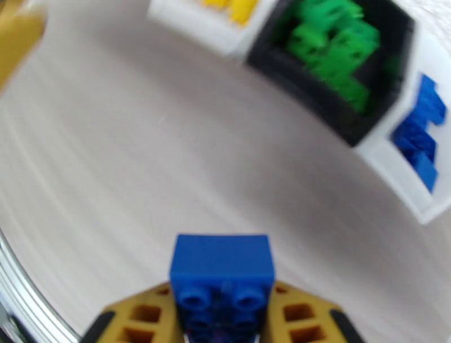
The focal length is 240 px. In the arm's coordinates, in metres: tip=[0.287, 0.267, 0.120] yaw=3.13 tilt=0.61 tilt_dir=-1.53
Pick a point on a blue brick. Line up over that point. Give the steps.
Blue brick: at (221, 274)
Going straight down, the gripper lands at: (229, 290)
Error right in the picture ≈ -0.001 m
Error up in the picture ≈ 0.017 m
Picture right, in the arm's axes = (cos(yaw), sin(yaw)) = (cos(3.13), sin(3.13)) = (-1.000, 0.012)
Picture up, in the arm's axes = (-sin(yaw), cos(yaw)) = (-0.012, -1.000)
Move = error right · picture right + error up · picture up = -0.001 · (-1.000, 0.012) + 0.017 · (-0.012, -1.000) = (0.001, -0.017) m
Goal = tip + move = (0.287, 0.267) + (0.001, -0.017) = (0.288, 0.250) m
Distance to move = √(0.001² + (-0.017)²) = 0.017 m
Lined up before the move (within 0.02 m)? 0.017 < 0.02, so yes
